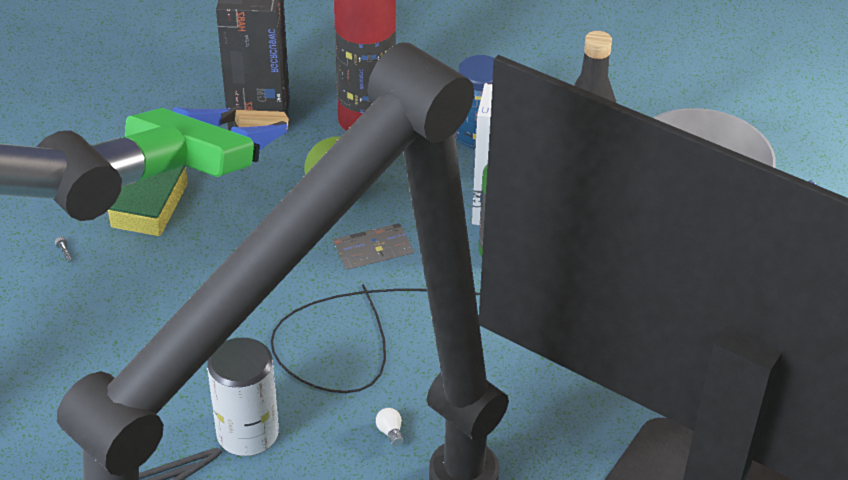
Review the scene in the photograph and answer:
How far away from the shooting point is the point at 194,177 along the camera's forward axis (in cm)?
191.0

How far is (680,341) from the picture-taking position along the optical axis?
1418mm

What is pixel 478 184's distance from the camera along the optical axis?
180.8 cm

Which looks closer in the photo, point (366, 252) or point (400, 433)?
point (400, 433)

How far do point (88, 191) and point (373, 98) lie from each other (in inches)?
14.65

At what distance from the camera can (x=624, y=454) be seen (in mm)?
1602

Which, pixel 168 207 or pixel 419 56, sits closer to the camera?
pixel 419 56

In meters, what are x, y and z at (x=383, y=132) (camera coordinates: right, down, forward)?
(-0.030, -0.079, 1.123)

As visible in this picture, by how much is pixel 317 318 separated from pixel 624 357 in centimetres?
41.5

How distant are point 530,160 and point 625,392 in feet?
0.906

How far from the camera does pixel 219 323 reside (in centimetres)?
112.7

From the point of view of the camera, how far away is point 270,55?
6.160ft

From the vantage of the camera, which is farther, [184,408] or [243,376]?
[184,408]

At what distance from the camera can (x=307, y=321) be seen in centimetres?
174.1

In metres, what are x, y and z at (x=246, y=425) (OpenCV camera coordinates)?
(-0.182, 0.191, 1.564)

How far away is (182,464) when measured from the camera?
1.593 meters

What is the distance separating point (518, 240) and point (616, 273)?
0.106 meters

